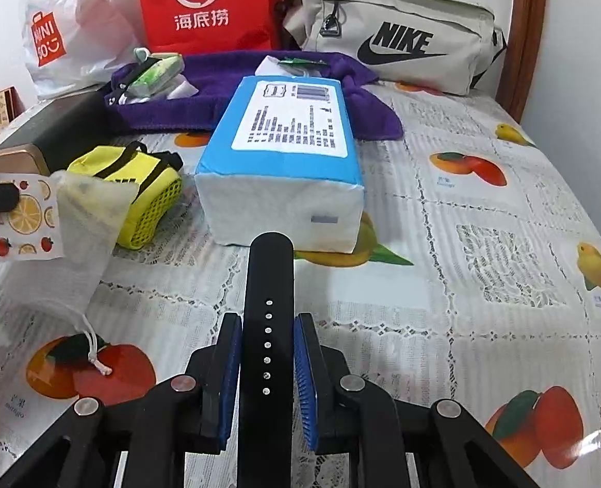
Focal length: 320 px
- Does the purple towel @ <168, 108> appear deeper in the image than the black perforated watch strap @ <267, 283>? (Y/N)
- Y
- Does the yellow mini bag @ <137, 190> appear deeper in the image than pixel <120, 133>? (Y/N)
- N
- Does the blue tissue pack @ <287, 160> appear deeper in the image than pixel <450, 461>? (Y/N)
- Y
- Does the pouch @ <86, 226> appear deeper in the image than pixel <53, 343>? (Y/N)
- Y
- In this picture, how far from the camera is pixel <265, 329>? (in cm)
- 11.9 cm
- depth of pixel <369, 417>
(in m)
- 0.066 m
